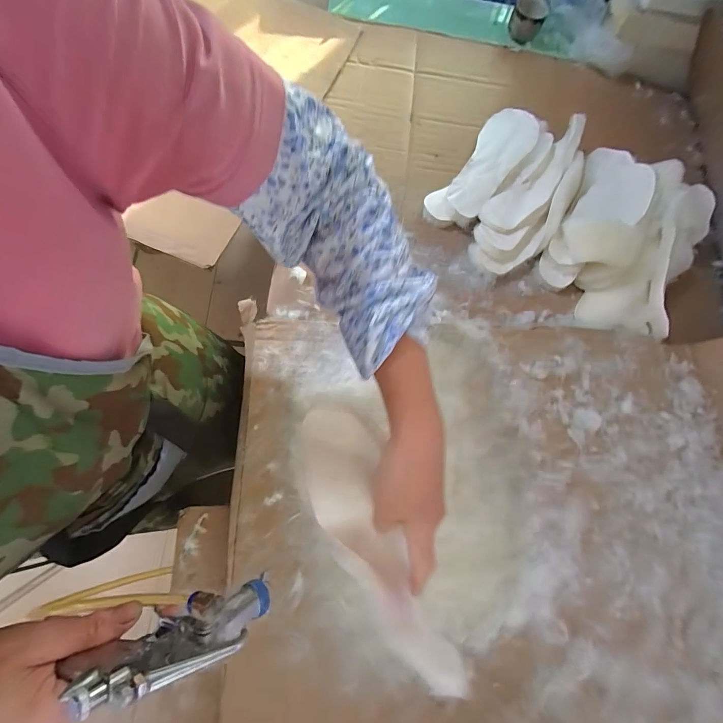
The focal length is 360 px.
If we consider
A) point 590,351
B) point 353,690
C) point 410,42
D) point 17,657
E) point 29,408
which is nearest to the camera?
point 29,408

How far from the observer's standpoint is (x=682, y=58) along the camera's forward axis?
65.6cm

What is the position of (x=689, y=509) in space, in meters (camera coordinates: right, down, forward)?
(0.402, 0.182, 0.443)

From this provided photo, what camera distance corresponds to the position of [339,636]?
396mm

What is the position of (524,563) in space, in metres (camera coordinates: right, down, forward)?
(0.191, 0.236, 0.422)

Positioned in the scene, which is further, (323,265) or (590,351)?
(590,351)

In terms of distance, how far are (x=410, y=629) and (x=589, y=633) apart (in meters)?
0.253

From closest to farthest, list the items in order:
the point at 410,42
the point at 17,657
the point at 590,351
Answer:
1. the point at 17,657
2. the point at 590,351
3. the point at 410,42

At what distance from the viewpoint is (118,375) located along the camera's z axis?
0.230 meters

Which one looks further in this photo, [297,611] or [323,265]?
[297,611]

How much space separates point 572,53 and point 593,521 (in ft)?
2.709

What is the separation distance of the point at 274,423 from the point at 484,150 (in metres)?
0.540

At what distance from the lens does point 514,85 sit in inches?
26.36

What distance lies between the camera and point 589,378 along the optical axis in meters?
0.472

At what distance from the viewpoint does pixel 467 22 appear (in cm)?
76.1

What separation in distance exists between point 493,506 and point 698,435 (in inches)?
11.37

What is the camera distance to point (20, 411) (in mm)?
185

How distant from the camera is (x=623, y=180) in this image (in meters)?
0.565

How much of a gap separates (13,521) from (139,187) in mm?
214

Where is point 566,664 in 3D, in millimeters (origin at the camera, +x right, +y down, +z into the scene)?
(224, 330, 394)

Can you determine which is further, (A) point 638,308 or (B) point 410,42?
(B) point 410,42

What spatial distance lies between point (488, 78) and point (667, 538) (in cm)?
78.3

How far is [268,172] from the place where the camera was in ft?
0.715
